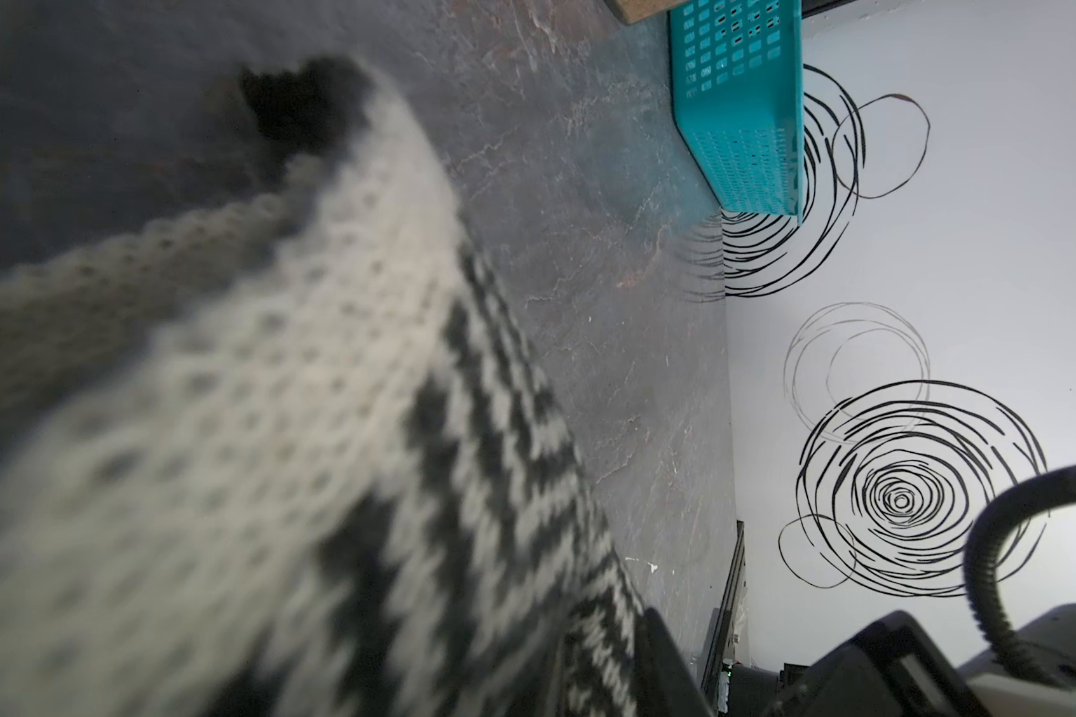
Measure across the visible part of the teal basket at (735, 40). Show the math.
Real size: about 10.5 cm
Edges: (674, 110), (802, 108)
Size in the image = sqrt((802 - 674)^2 + (110 - 108)^2) = 128 px
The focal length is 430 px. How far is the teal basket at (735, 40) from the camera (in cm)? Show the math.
Depth = focal length * real size / size in the image = 430 * 10.5 / 128 = 35.3 cm
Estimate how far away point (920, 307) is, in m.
0.590
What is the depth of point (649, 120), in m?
0.317
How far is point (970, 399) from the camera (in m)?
0.583
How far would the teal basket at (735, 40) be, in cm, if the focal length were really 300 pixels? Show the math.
Depth = focal length * real size / size in the image = 300 * 10.5 / 128 = 24.6 cm
